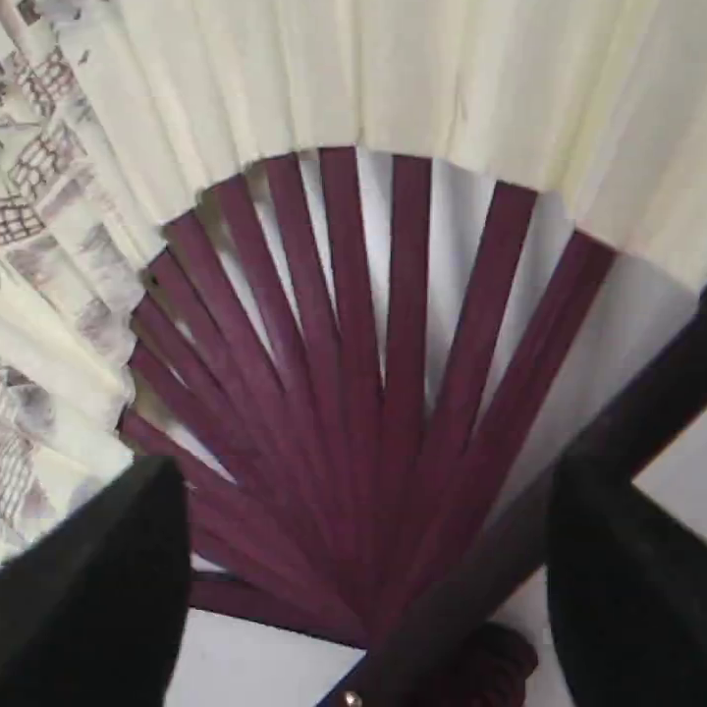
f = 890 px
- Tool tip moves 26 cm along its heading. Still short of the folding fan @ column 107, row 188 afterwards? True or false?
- False.
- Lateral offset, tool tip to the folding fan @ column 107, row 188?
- 6.4 cm left.
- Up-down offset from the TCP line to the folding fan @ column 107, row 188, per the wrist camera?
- 2.0 cm up.
